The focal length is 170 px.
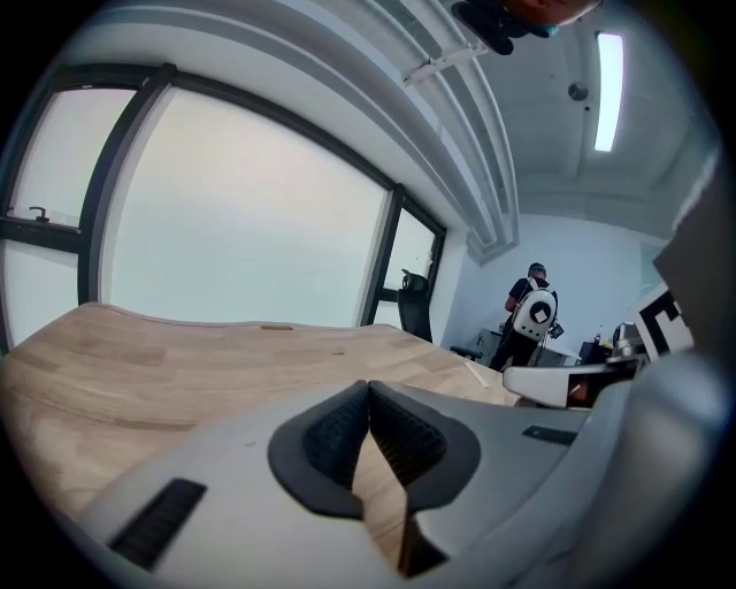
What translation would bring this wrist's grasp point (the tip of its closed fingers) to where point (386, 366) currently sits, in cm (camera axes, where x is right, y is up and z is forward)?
(5.4, -18.2, 39.0)

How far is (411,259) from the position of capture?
1.609 m

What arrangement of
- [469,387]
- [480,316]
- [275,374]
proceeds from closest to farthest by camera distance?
[275,374] < [469,387] < [480,316]

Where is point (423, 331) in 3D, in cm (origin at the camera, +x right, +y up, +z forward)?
(41.1, -30.6, 119.2)

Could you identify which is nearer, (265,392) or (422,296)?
(265,392)

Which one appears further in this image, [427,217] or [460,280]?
[460,280]

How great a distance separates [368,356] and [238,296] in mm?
710

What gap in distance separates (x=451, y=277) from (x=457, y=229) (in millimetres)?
562

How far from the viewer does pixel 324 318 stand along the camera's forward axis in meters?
1.143

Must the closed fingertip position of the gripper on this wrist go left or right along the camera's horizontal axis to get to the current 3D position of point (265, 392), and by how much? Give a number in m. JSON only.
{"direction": "left", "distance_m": 0.194}

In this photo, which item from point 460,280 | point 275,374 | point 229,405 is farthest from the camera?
point 460,280

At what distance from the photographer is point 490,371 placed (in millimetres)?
592

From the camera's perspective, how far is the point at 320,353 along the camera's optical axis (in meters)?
0.479

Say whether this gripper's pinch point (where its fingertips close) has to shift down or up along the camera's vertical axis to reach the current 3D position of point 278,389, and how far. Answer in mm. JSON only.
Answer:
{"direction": "down", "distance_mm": 140}

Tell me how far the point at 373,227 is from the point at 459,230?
1.118 m

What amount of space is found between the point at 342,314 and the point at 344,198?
0.799m

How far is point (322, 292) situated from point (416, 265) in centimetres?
102.8

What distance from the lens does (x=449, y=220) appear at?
161.4 centimetres

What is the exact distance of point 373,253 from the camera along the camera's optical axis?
1.288m

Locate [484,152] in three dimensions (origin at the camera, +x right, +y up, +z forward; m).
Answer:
(0.839, 0.974, 0.894)

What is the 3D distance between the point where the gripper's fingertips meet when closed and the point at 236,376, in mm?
333

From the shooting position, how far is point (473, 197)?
141.3 centimetres

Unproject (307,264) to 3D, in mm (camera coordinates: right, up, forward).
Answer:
(-346, 149, 985)

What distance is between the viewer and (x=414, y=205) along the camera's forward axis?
4.640 ft

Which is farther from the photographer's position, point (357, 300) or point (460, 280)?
point (460, 280)

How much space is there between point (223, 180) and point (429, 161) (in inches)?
50.04

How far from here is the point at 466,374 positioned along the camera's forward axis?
53.5 cm
